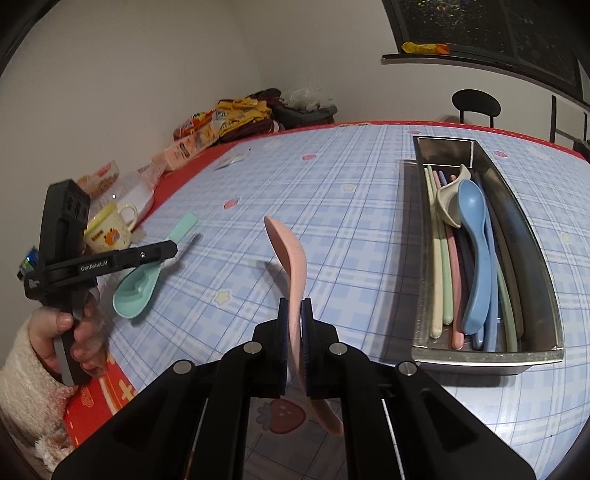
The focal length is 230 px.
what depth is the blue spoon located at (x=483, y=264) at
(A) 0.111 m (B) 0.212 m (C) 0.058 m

A

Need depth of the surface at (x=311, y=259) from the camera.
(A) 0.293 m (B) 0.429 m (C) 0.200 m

C

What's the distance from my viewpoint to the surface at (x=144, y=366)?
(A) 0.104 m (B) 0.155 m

B

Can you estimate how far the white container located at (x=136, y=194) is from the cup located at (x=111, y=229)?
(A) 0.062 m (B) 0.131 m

B

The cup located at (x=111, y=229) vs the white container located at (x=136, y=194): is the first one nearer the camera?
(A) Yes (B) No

A

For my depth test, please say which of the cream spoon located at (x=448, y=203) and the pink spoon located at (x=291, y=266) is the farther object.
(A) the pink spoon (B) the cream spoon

B

